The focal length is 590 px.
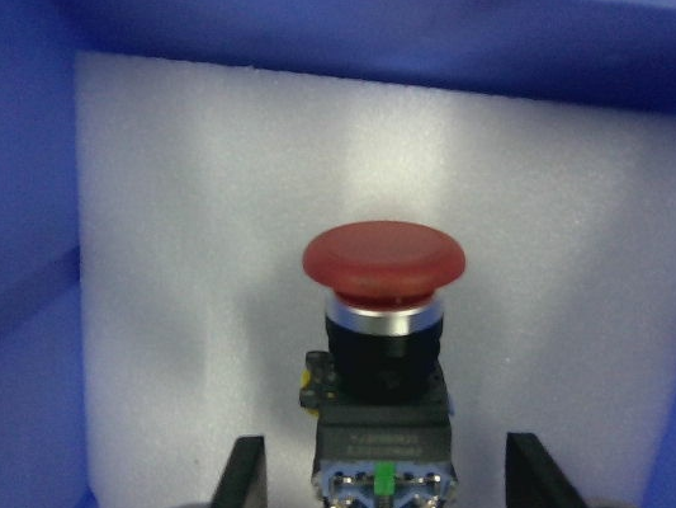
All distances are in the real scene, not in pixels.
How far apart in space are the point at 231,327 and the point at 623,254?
112mm

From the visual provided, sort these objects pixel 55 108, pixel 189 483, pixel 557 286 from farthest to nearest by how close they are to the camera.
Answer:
1. pixel 189 483
2. pixel 557 286
3. pixel 55 108

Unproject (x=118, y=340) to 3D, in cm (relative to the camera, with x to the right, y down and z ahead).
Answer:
(-6.4, 2.6, 17.4)

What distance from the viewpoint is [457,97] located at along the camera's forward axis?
0.500 ft

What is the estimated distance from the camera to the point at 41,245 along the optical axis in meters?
0.145

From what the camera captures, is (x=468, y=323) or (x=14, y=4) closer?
(x=14, y=4)

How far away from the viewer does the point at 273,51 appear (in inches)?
5.74

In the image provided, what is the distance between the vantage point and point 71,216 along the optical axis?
0.158 metres

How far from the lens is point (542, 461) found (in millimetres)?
135

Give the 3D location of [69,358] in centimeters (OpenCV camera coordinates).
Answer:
(-7.6, 3.0, 16.7)

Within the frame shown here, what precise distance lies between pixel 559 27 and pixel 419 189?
5.3cm

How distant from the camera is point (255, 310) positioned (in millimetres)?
171

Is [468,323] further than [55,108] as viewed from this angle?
Yes

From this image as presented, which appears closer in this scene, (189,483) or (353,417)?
(353,417)

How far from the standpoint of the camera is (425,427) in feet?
0.473

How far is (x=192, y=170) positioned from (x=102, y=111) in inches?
1.08

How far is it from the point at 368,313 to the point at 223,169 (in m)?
0.057

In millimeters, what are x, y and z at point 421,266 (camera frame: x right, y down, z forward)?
(20, 3, 138)

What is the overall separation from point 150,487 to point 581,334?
140mm

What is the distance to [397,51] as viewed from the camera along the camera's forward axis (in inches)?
5.50

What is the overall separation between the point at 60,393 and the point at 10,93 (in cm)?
8.2

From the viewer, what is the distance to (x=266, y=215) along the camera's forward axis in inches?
6.40

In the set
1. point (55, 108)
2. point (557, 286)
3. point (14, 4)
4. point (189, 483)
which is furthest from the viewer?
point (189, 483)
